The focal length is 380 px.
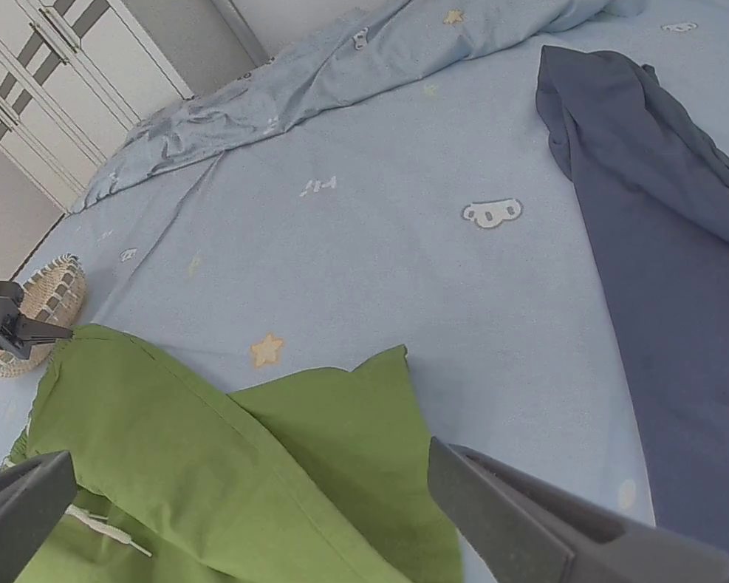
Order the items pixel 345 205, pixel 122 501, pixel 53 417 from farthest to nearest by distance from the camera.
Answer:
1. pixel 345 205
2. pixel 53 417
3. pixel 122 501

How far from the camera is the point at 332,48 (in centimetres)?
66.1

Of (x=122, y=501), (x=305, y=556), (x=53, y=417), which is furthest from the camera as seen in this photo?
(x=53, y=417)

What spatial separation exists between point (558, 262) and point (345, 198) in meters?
0.244

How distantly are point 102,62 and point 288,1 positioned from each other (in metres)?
0.825

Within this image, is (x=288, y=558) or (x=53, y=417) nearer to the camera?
(x=288, y=558)

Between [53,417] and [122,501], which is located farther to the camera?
[53,417]

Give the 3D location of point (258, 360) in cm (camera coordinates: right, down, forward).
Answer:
(-9.3, 6.4, 33.5)

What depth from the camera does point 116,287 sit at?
0.542 metres

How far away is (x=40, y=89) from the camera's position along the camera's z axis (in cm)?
119.2

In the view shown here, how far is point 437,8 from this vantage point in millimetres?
560

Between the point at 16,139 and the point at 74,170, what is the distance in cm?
45.0

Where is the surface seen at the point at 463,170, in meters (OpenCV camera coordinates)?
(0.105, -0.121, 0.393)

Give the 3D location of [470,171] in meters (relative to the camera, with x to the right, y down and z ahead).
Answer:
(0.111, -0.118, 0.387)

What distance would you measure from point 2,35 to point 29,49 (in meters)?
0.175

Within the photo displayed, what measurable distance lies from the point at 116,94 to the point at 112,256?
1.085m

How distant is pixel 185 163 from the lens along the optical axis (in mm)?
781

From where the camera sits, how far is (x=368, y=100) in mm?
595

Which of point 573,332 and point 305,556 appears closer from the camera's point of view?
point 305,556

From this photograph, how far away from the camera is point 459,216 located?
35.6cm

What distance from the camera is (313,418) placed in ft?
0.754

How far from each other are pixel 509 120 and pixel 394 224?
0.187 meters

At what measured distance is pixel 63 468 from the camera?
0.067m
